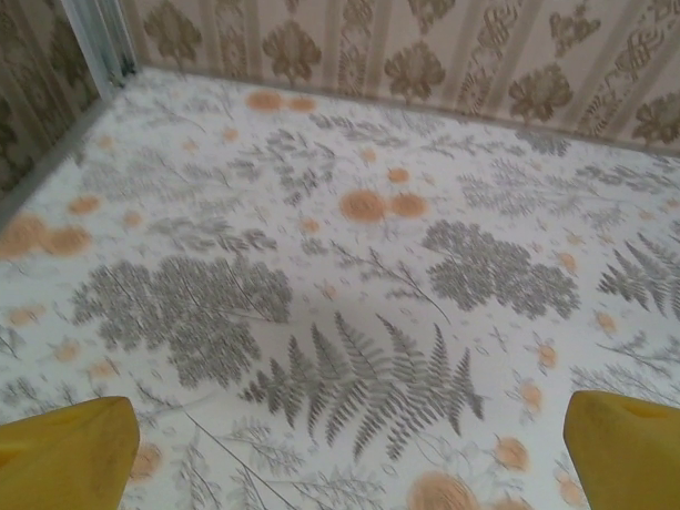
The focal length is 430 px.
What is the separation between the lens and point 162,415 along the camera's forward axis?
26.4 centimetres

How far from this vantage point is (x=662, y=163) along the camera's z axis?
45.3 cm

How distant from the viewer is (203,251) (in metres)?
0.342

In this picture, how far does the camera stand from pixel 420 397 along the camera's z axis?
0.283 metres

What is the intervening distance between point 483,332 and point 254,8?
40.4cm

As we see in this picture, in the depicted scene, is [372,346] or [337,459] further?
[372,346]

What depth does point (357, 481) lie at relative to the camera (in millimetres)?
250

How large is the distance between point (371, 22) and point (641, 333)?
38.2cm

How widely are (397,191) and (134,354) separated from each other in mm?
253

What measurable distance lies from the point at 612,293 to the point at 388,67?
32.4 centimetres

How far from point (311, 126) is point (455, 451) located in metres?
0.329

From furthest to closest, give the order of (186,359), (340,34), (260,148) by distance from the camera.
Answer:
(340,34) → (260,148) → (186,359)

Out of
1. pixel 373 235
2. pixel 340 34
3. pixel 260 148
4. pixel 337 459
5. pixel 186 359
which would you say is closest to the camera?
pixel 337 459

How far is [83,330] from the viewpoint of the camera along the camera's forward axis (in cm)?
29.4

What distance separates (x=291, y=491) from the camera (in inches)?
9.62

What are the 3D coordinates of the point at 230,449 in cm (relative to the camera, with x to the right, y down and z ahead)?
(-6.5, 11.6, 25.6)

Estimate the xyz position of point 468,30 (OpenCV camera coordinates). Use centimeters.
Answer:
(13.1, -22.9, 43.7)

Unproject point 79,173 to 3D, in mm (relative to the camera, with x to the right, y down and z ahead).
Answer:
(-233, -73, 385)

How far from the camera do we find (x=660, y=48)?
16.34 inches

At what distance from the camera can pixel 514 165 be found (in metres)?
0.432

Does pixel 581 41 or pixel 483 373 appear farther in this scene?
pixel 581 41

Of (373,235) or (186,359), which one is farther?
(373,235)

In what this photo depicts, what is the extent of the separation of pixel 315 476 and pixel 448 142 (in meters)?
0.339
